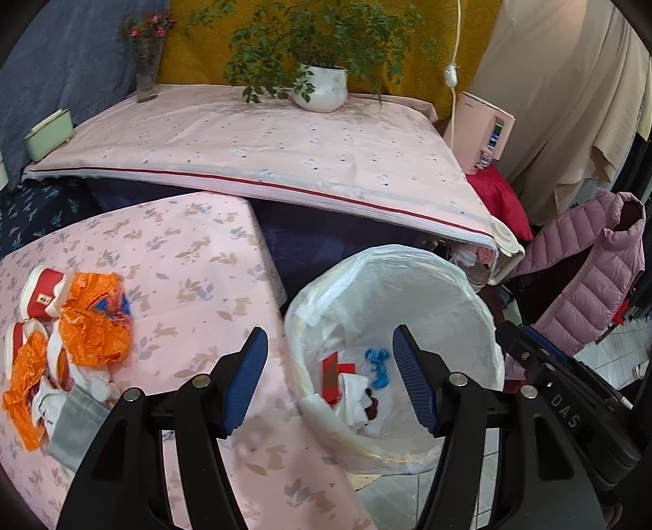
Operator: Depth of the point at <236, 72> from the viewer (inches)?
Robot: 20.8 inches
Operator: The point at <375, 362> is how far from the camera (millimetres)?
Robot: 453 millimetres
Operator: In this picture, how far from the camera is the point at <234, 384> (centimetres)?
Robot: 7.7 centimetres
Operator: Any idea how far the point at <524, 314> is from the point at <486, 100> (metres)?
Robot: 0.751 metres
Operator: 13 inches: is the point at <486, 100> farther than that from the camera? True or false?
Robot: true
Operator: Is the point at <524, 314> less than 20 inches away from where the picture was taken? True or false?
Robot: false
